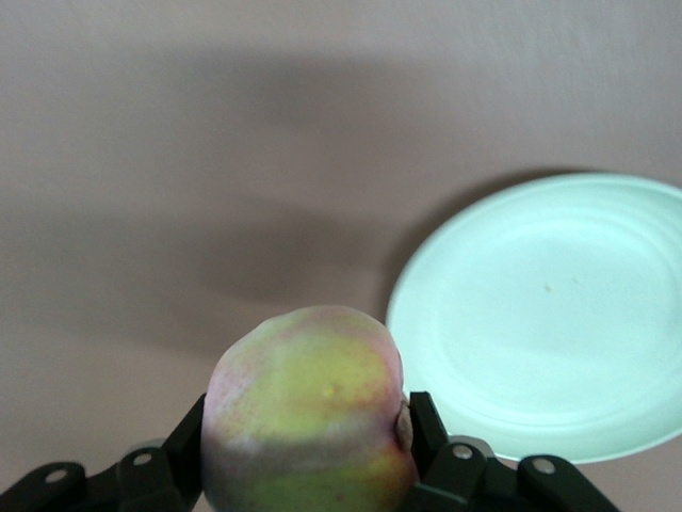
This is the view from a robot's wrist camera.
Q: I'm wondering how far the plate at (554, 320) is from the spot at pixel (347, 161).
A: Estimated: 17.3 cm.
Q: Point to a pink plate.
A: There isn't a pink plate in this view.
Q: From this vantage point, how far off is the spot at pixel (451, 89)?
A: Its depth is about 23.1 cm.
